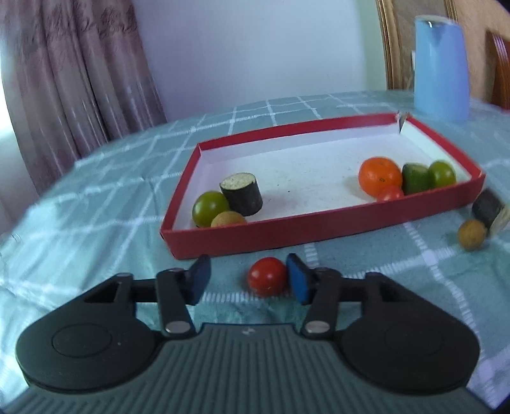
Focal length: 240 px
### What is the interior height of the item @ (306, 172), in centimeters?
3 centimeters

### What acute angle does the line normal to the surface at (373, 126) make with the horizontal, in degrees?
23 degrees

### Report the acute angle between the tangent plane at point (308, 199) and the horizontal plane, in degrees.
1 degree

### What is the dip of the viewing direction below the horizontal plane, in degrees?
36 degrees

